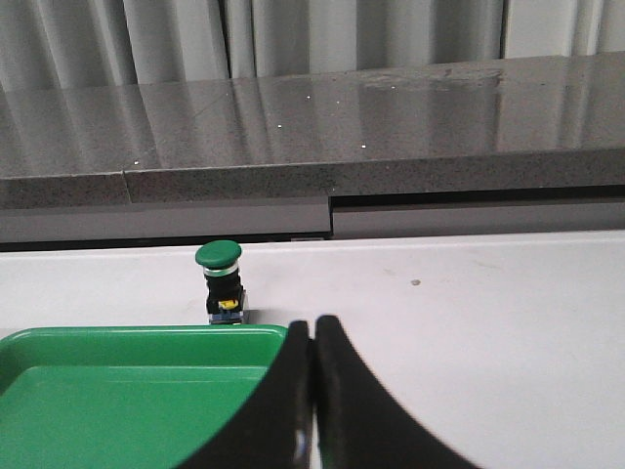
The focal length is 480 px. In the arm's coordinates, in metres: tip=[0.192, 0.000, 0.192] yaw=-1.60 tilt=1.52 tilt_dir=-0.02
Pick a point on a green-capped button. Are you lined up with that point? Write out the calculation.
Green-capped button: pixel (221, 281)
Where the gripper would land if lowered vertically: below the image
Error right in the image ≈ -0.086 m
Error up in the image ≈ 0.246 m
Image right, in the arm's axes = (cos(yaw), sin(yaw)) = (cos(-1.60), sin(-1.60)) = (-0.029, -1.000)
Image up, in the arm's axes = (-sin(yaw), cos(yaw)) = (1.000, -0.029)
Move = error right × image right + error up × image up = -0.086 × (-0.029, -1.000) + 0.246 × (1.000, -0.029) = (0.248, 0.079) m
New position = tip + move = (0.192, 0.000) + (0.248, 0.079) = (0.440, 0.079) m
Distance to move = √(0.248² + 0.079²) = 0.260 m
Lined up (within 0.02 m)? 0.260 ≥ 0.02, so no
